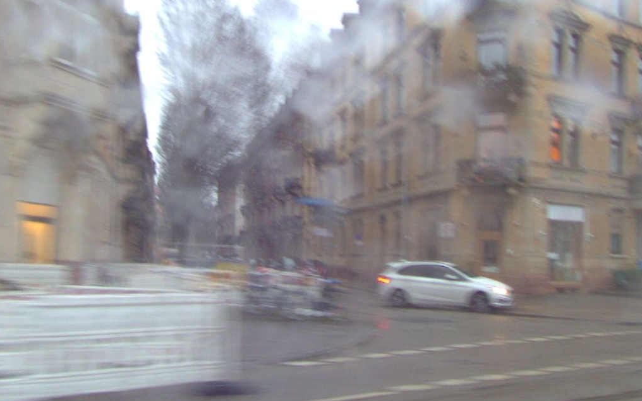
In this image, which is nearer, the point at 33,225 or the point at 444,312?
the point at 33,225

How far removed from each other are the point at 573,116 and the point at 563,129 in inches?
33.3

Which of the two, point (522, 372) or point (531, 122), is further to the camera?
point (531, 122)

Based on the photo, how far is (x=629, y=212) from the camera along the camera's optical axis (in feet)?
104

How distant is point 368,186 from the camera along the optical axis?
3841 centimetres

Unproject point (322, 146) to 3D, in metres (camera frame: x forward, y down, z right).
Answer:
(46.67, -3.80, -0.01)

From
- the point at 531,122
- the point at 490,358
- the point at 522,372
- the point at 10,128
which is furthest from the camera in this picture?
the point at 531,122

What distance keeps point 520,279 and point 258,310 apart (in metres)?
14.0

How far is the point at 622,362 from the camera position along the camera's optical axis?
9736mm

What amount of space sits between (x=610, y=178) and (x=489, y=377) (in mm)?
25412

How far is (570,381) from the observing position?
806 centimetres

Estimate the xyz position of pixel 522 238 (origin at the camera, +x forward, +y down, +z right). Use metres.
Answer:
(26.66, 1.57, 8.21)

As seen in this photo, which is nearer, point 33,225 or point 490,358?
point 33,225

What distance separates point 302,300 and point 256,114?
6.31 m

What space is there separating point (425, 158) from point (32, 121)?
19.5m

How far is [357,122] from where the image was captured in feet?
134

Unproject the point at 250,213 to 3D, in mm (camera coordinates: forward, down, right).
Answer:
(16031, 329, -1853)

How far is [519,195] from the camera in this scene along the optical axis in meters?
26.8

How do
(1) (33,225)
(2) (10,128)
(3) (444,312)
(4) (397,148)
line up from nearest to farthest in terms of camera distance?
1. (1) (33,225)
2. (2) (10,128)
3. (3) (444,312)
4. (4) (397,148)

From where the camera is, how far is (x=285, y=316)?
14.7 metres

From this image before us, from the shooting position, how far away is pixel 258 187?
52.9 feet

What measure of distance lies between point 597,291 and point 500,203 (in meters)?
5.98

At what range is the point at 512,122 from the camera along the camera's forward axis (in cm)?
2711
